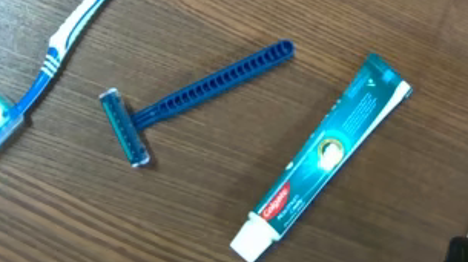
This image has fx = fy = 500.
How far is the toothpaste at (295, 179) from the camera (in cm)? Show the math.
True span ≈ 14.2 cm
Opposite edges: (233, 249), (393, 71)
Span in the image = √((393 - 233)² + (249 - 71)²) = 239 px
Distance = focal length × true span / span in the image = 500 × 14.2 / 239 = 29.7 cm
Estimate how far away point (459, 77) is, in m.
0.32
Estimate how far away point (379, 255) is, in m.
0.30
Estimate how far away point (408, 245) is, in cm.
30.1
